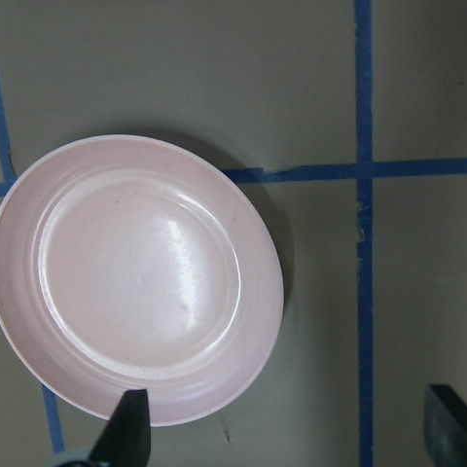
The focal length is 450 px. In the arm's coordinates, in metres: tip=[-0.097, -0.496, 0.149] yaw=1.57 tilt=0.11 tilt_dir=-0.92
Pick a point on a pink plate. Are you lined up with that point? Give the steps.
Pink plate: pixel (134, 271)
Going straight down, the gripper lands at: (287, 278)
Error right in the picture ≈ -0.108 m
Error up in the picture ≈ 0.004 m
Picture right, in the arm's axes = (cos(yaw), sin(yaw)) = (cos(1.57), sin(1.57)) = (0.001, 1.000)
Picture up, in the arm's axes = (-sin(yaw), cos(yaw)) = (-1.000, 0.001)
Move = error right × picture right + error up × picture up = -0.108 × (0.001, 1.000) + 0.004 × (-1.000, 0.001) = (-0.004, -0.108) m
Target = tip + move = (-0.097, -0.496) + (-0.004, -0.108) = (-0.101, -0.604) m
Distance to move = √((-0.004)² + (-0.108)²) = 0.108 m
Lined up (within 0.02 m)? 0.108 ≥ 0.02, so no
